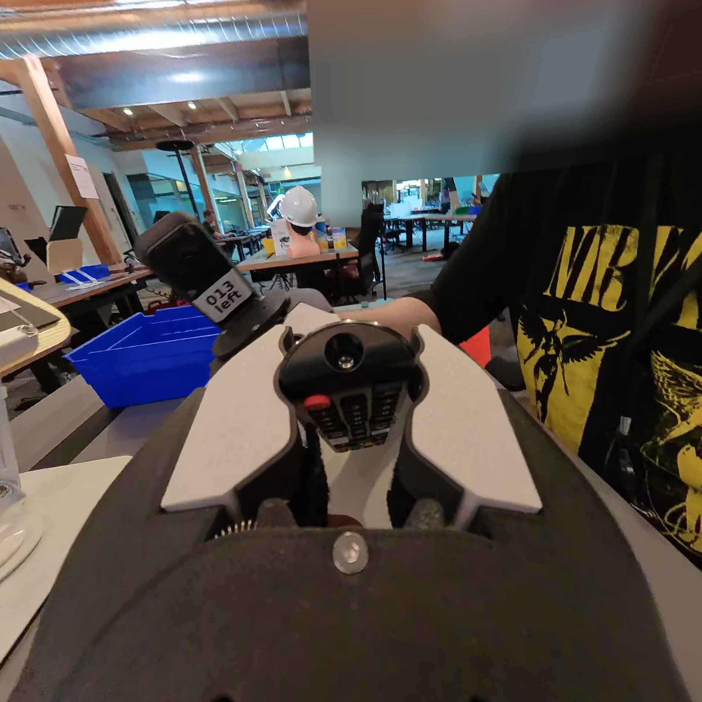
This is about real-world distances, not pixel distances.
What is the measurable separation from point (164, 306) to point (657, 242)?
368.0 centimetres

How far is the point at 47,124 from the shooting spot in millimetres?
3181

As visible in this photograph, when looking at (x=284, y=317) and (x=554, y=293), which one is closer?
(x=284, y=317)

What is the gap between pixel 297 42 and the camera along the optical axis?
333.7 centimetres

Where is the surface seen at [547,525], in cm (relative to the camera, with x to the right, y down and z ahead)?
(3.8, 3.4, 5.6)

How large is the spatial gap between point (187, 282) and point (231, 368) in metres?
0.146

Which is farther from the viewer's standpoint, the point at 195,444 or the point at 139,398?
the point at 139,398

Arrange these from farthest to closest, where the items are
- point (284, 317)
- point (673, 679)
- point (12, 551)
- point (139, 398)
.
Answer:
point (139, 398), point (12, 551), point (284, 317), point (673, 679)

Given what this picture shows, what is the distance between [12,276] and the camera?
2.282m

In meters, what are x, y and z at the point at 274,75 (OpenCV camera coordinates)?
(-0.900, -3.237, 3.461)

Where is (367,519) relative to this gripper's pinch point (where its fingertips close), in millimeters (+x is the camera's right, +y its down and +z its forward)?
(14, 158, 115)

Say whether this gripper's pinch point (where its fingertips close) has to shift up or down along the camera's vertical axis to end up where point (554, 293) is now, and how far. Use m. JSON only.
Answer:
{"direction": "up", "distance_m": 0.050}

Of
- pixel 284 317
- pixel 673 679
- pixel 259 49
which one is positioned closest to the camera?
pixel 673 679

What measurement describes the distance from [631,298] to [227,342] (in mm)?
328

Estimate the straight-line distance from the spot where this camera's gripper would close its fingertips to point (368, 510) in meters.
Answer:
0.197

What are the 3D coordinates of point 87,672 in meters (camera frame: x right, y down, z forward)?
(-0.034, 0.041, 0.038)

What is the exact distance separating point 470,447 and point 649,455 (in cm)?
28.6

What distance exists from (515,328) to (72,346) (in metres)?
3.128

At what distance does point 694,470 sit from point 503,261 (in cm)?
25.8

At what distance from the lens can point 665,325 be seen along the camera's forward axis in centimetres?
22.1

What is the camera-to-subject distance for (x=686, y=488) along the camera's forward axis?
8.77 inches

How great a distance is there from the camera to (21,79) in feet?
9.920

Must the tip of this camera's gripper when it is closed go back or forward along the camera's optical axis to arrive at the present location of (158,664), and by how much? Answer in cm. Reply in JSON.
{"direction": "back", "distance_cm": 10.5}

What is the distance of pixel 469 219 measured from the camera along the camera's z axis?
12.030 ft

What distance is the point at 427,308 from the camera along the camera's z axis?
42.0 cm

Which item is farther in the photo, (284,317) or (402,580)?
(284,317)

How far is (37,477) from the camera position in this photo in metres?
0.343
